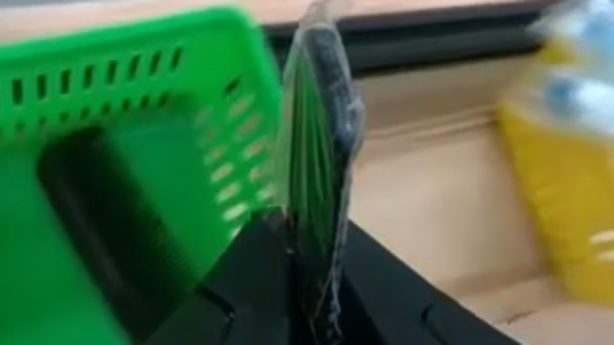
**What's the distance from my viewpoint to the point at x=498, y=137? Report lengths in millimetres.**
293 millimetres

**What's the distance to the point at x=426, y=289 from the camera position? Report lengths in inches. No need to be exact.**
3 inches

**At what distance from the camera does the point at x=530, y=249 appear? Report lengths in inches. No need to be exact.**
11 inches

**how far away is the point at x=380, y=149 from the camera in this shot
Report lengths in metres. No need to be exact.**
0.27 metres

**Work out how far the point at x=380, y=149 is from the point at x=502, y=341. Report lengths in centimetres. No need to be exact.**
20 centimetres

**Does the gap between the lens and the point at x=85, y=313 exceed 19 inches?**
No

